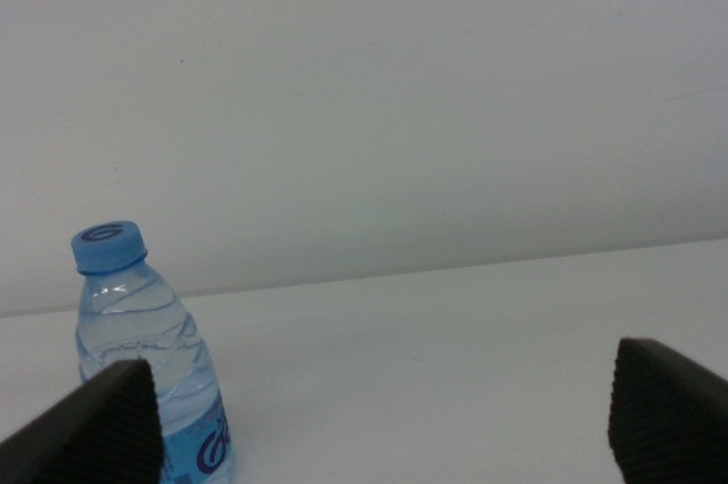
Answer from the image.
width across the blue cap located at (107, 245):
3.2 centimeters.
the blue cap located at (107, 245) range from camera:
32.7 centimeters.
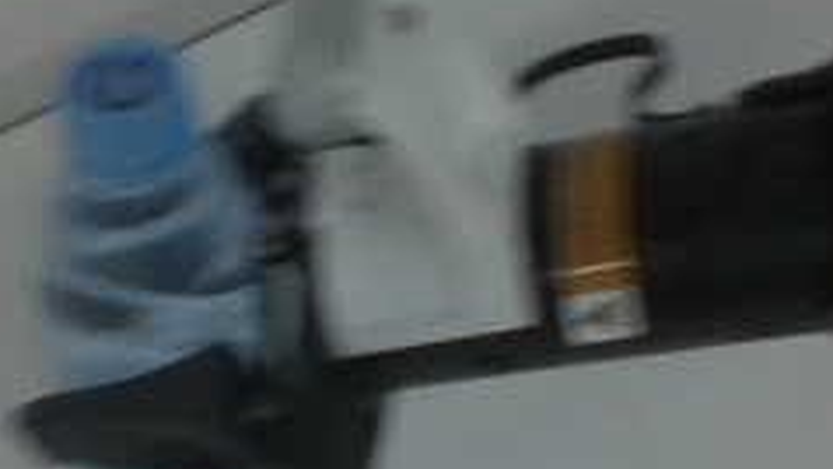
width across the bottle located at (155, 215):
5.3 centimeters.
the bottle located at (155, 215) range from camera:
39.9 centimeters.
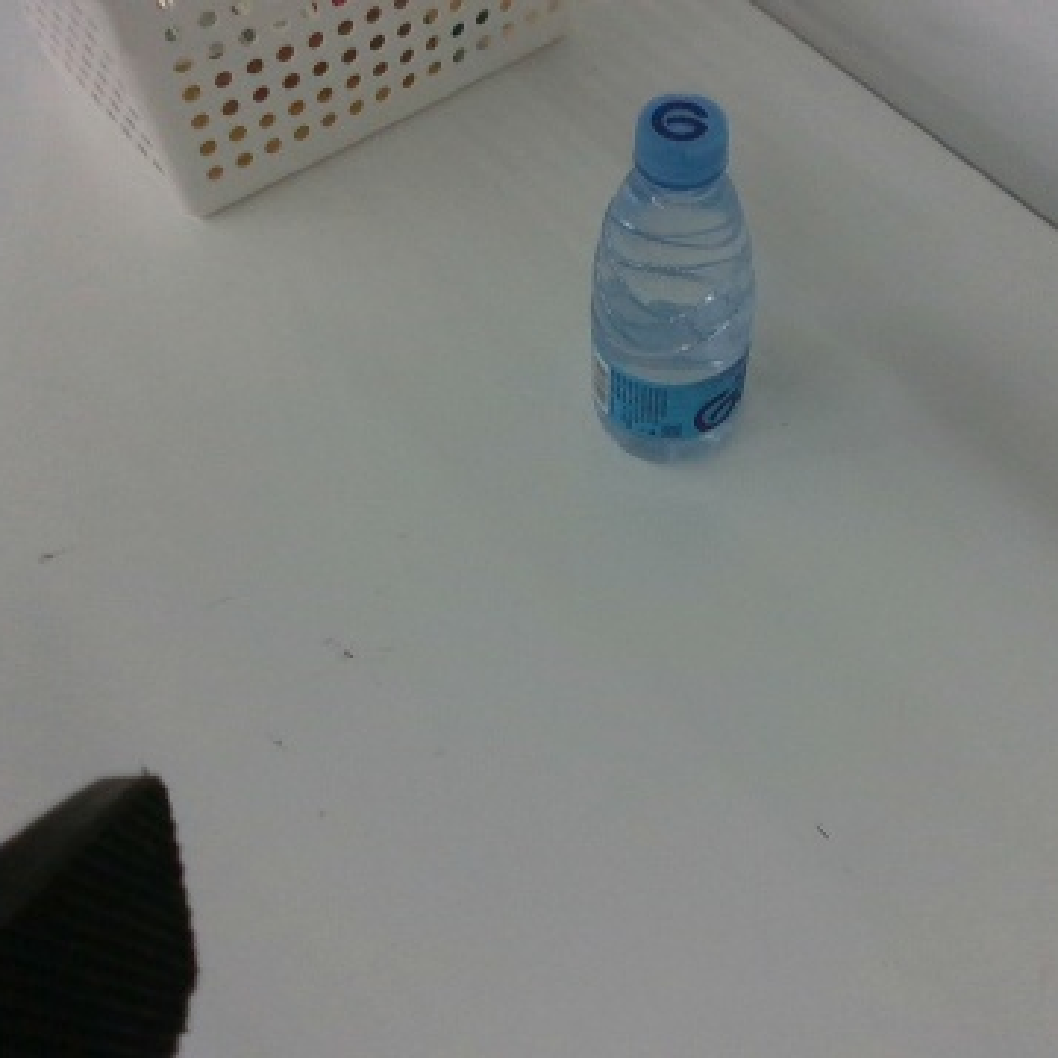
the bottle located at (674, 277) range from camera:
49.0 centimeters.
